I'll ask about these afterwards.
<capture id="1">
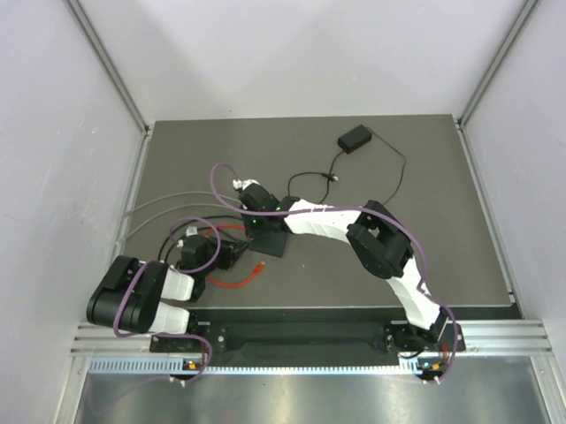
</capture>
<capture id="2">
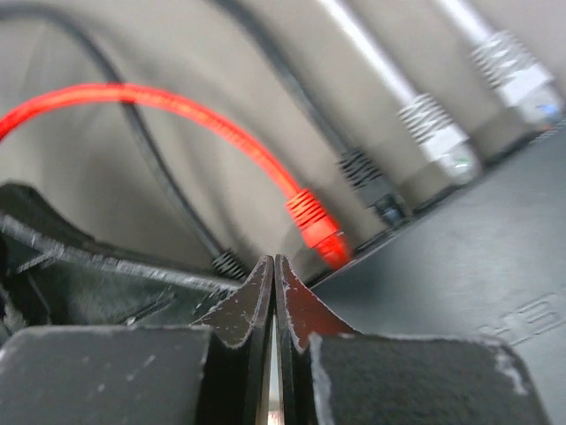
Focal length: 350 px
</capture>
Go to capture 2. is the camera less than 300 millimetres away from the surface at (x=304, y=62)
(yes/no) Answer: yes
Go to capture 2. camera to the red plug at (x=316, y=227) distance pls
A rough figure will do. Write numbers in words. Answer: one hundred thirty-nine millimetres
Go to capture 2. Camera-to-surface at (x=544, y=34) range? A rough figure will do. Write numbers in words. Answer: one hundred sixteen millimetres
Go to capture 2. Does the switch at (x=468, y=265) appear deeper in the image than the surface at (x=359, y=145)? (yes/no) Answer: no
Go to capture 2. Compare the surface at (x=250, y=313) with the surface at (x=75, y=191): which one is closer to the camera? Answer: the surface at (x=250, y=313)
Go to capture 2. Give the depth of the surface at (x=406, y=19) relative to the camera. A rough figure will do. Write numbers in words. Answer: one hundred twenty-seven millimetres
